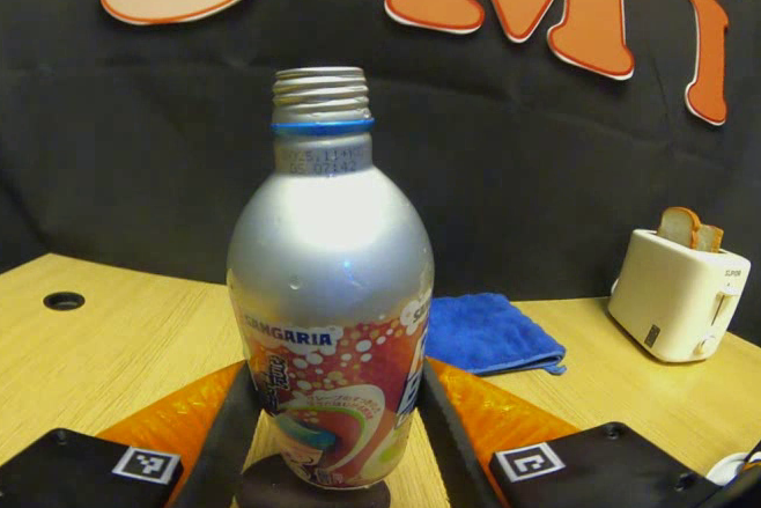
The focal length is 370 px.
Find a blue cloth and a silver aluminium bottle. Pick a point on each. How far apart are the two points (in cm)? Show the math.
Blue cloth: at (487, 339), depth ≈ 33.7 cm
Silver aluminium bottle: at (327, 252), depth ≈ 8.7 cm
Offset in the image plane ≈ 21.8 cm
Depth offset = 33.7 - 8.7 = 25.0 cm
Distance = √(offset in the image plane² + depth offset²) = √(21.8² + 25.0²) = 33.2 cm
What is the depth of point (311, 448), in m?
0.109
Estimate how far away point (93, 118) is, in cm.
38.1
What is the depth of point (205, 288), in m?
0.439
